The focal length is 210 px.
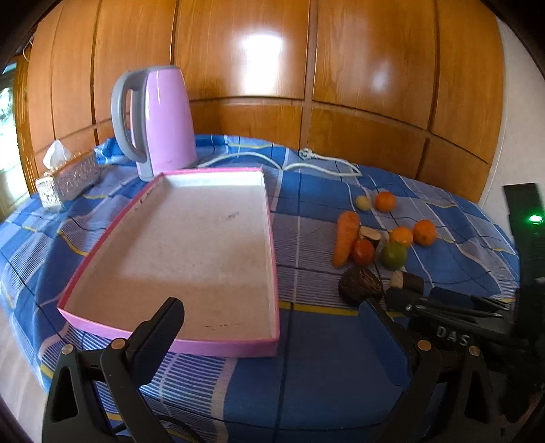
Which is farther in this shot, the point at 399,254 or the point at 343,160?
the point at 343,160

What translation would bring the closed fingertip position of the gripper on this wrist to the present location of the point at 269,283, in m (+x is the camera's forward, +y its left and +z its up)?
(0.052, 0.001, -0.006)

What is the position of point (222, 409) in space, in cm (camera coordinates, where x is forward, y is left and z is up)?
(9.5, 3.0, -10.7)

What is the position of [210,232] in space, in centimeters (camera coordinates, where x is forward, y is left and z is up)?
(24.2, 7.1, 0.6)

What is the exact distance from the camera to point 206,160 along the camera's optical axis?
463 mm

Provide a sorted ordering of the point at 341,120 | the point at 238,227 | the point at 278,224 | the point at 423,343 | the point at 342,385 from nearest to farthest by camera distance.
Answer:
1. the point at 423,343
2. the point at 342,385
3. the point at 238,227
4. the point at 278,224
5. the point at 341,120

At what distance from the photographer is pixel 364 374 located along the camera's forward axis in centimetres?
11.8

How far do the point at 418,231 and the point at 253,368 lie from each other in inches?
11.28

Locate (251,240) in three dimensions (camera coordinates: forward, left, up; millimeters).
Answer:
(234, 21, -3)

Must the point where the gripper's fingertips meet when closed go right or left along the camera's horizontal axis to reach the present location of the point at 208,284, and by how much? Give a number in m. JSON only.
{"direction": "left", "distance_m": 0.055}

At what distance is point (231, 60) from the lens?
1.312ft

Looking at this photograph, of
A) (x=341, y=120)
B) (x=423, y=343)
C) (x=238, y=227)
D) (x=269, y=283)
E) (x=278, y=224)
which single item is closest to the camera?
(x=423, y=343)

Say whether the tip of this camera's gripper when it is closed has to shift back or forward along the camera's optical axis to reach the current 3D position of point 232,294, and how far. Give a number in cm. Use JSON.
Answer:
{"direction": "forward", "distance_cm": 4.2}

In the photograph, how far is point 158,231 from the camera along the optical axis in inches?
9.38

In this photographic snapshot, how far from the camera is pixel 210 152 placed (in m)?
0.521

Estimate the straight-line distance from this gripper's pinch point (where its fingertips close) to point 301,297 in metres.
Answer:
0.059

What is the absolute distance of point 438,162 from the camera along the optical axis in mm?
487

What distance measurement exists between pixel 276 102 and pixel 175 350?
0.566 meters

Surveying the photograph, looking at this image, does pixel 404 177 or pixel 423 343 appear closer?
pixel 423 343

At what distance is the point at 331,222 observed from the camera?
0.950 ft

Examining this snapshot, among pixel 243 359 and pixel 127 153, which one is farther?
pixel 127 153

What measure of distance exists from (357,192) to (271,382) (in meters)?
0.358

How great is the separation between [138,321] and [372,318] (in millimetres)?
169

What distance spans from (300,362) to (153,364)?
101 millimetres

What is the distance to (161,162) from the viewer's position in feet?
1.168

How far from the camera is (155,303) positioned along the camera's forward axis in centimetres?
15.5

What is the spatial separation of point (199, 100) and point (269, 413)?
2.144 feet
